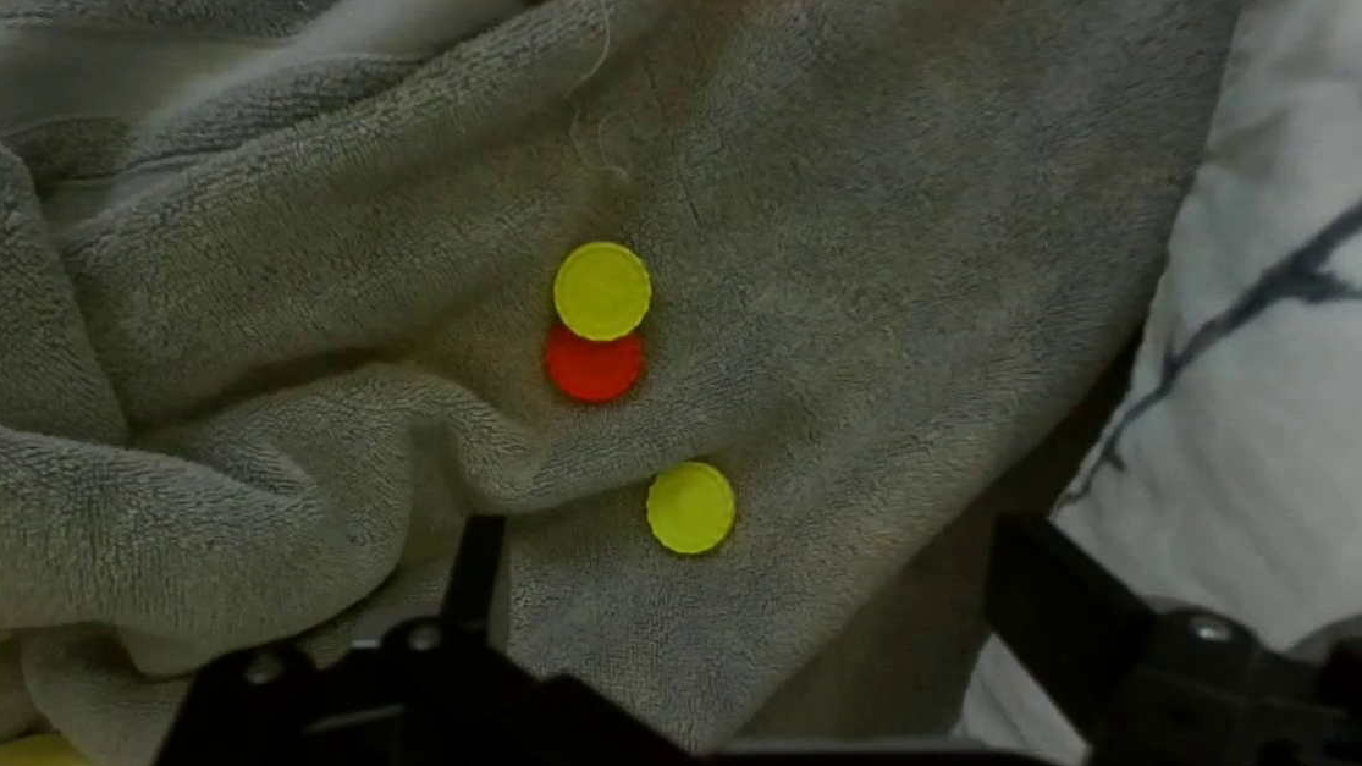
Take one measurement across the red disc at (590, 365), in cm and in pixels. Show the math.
Actual span ~ 3.2 cm
Opposite edges: (545, 362), (640, 370)
Span in the image = sqrt((640 - 545)**2 + (370 - 362)**2) = 95 px
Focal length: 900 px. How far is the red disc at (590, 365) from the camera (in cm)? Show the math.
Depth = focal length * actual span / span in the image = 900 * 3.2 / 95 = 30.3 cm
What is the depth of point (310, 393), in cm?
28.0
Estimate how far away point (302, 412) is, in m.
0.277
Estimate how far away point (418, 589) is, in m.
0.312
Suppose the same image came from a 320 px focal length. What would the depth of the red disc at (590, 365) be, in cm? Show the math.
Depth = focal length * actual span / span in the image = 320 * 3.2 / 95 = 10.8 cm
